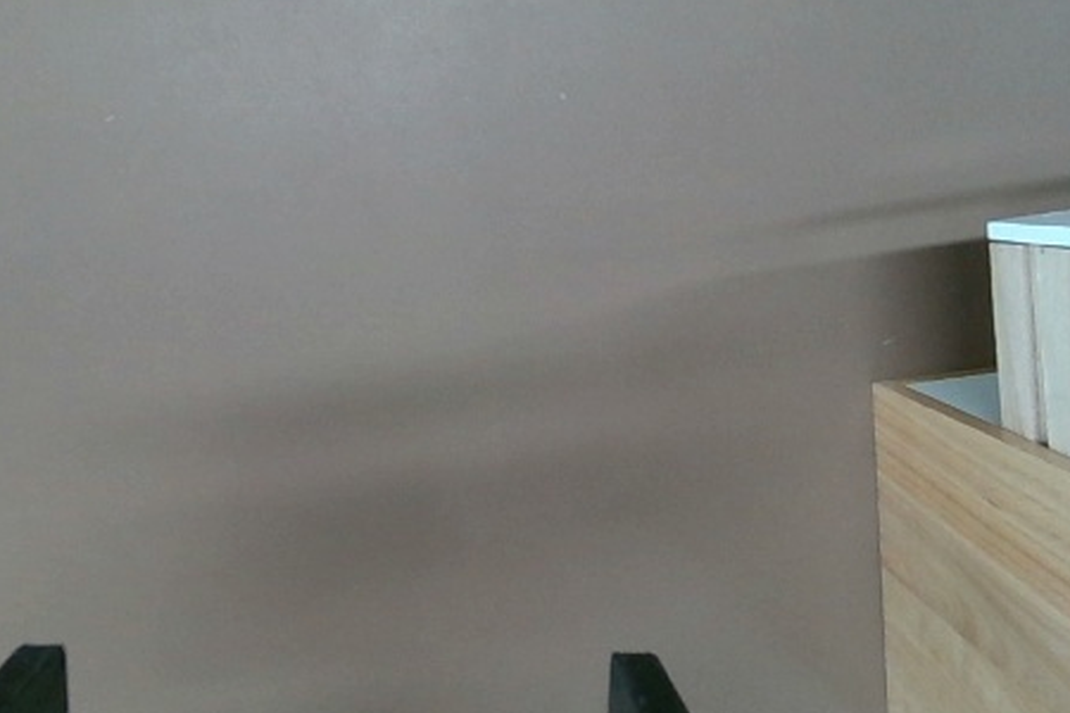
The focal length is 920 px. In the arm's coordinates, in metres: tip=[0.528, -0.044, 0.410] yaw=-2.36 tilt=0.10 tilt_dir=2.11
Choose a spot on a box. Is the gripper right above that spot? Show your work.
Box: pixel (1018, 550)
Where the gripper would land: (399, 297)
Offset right in the picture ≈ 0.303 m
Offset up in the picture ≈ -0.105 m
Picture right, in the arm's axes = (cos(yaw), sin(yaw)) = (cos(-2.36), sin(-2.36)) = (-0.710, -0.704)
Picture up, in the arm's axes = (-sin(yaw), cos(yaw)) = (0.704, -0.710)
Move = offset right × picture right + offset up × picture up = 0.303 × (-0.710, -0.704) + (-0.105) × (0.704, -0.710) = (-0.289, -0.139) m
Target = tip + move = (0.528, -0.044) + (-0.289, -0.139) = (0.239, -0.183) m
Length of the move = √((-0.289)² + (-0.139)²) = 0.321 m
Lined up (within 0.02 m)? 0.321 ≥ 0.02, so no
